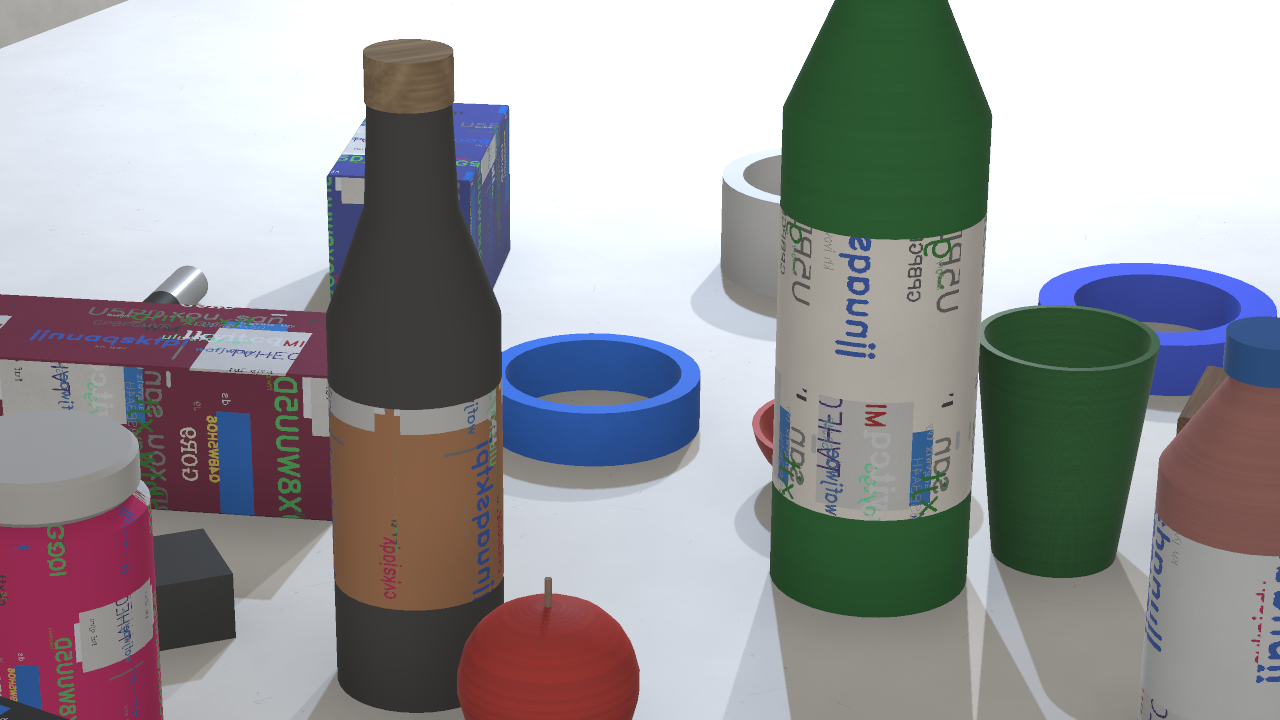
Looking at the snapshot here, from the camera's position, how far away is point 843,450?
3.522 ft

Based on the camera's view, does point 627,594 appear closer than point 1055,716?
No

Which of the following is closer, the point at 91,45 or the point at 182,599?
the point at 182,599

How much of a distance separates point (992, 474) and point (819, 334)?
11.1cm

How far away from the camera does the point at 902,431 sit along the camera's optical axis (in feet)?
3.51

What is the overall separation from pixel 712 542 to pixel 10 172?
590mm

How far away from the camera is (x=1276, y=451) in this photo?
3.048 ft

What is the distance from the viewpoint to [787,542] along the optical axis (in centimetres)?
110.5

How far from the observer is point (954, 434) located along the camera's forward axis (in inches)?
42.57

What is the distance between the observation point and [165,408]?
3.811 feet

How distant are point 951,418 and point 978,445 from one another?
0.572 ft

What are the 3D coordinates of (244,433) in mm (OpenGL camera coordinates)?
(-157, -29, -1161)

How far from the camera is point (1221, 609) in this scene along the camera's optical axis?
0.94 meters

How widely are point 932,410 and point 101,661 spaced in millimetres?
320

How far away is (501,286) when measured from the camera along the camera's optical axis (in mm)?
1424

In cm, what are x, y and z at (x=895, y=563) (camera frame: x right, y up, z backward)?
(9.5, -7.6, -108.8)

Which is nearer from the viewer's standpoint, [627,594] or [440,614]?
[440,614]

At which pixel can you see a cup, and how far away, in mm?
(1061, 432), 1099 mm
